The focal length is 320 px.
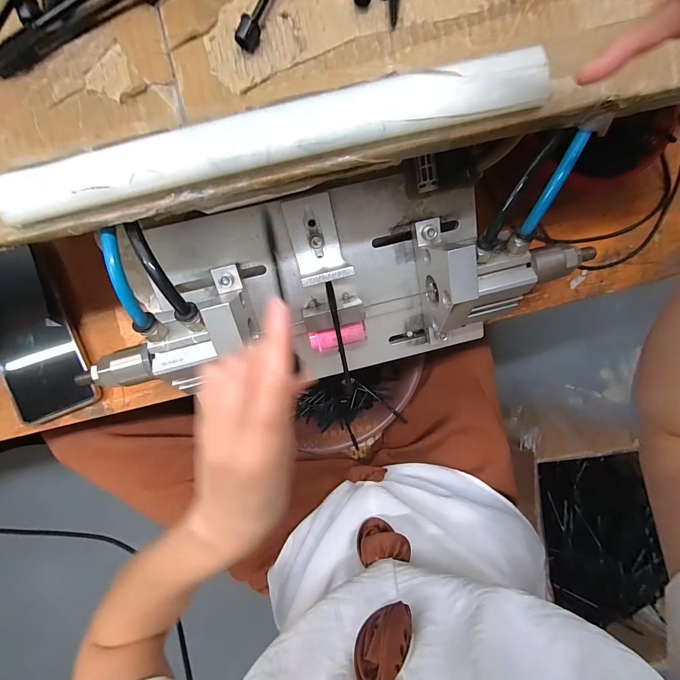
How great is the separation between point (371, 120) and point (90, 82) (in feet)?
0.508

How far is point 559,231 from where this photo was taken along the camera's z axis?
0.327 m

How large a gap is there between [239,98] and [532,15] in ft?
0.538

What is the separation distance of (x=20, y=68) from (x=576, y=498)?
934 millimetres

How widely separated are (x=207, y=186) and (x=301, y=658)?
31.1 cm

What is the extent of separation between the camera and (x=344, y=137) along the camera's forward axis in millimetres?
166

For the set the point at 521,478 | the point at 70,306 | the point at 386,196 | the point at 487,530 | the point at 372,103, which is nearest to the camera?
the point at 372,103

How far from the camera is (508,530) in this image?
367 millimetres

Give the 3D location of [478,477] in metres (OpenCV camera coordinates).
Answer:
(0.181, 0.179, 0.420)

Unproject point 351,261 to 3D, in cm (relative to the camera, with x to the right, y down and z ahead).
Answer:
(0.9, -6.6, 27.3)

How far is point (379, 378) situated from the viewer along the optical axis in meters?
0.551

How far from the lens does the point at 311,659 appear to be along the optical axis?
0.222 m

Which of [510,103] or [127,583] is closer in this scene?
[510,103]

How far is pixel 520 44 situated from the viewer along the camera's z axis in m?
0.171

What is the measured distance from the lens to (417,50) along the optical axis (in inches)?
6.79

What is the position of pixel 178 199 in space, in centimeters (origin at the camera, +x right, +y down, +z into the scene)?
(-9.0, -7.8, 17.8)

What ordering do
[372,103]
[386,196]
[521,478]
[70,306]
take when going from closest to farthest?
[372,103] < [386,196] < [70,306] < [521,478]

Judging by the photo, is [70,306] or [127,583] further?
[70,306]

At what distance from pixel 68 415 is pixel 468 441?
1.521ft

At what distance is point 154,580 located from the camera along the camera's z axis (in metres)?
0.247

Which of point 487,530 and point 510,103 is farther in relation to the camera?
point 487,530

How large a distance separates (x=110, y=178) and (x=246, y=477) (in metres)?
0.169

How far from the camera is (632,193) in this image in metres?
0.318
